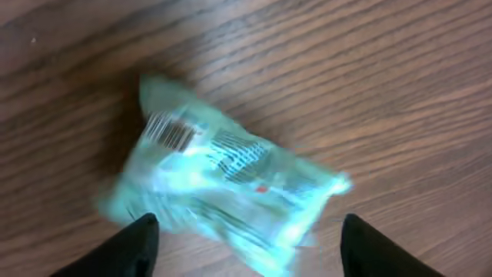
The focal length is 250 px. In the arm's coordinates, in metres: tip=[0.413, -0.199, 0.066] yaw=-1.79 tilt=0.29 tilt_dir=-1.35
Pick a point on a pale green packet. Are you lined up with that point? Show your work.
Pale green packet: at (227, 188)
Where the gripper would land: (226, 180)
Error right in the image ≈ 0.001 m
Error up in the image ≈ -0.006 m
Image right, in the arm's axes = (cos(yaw), sin(yaw)) = (cos(-1.79), sin(-1.79)) = (-0.217, -0.976)
Image up, in the arm's axes = (-sin(yaw), cos(yaw)) = (0.976, -0.217)
Move = error right * image right + error up * image up = 0.001 * (-0.217, -0.976) + (-0.006) * (0.976, -0.217) = (-0.006, 0.000) m
New position = tip + move = (0.413, -0.199) + (-0.006, 0.000) = (0.407, -0.199) m
Length of the move = sqrt((-0.006)^2 + 0.000^2) = 0.006 m
Lined up (within 0.02 m)? 0.006 < 0.02, so yes
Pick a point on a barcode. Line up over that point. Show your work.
Barcode: at (167, 131)
Where the gripper would land: (226, 180)
Error right in the image ≈ -0.027 m
Error up in the image ≈ 0.028 m
Image right, in the arm's axes = (cos(yaw), sin(yaw)) = (cos(-1.79), sin(-1.79)) = (-0.217, -0.976)
Image up, in the arm's axes = (-sin(yaw), cos(yaw)) = (0.976, -0.217)
Move = error right * image right + error up * image up = -0.027 * (-0.217, -0.976) + 0.028 * (0.976, -0.217) = (0.033, 0.020) m
New position = tip + move = (0.413, -0.199) + (0.033, 0.020) = (0.446, -0.179) m
Length of the move = sqrt(0.033^2 + 0.020^2) = 0.039 m
Lined up already (within 0.02 m)? 0.039 >= 0.02, so no
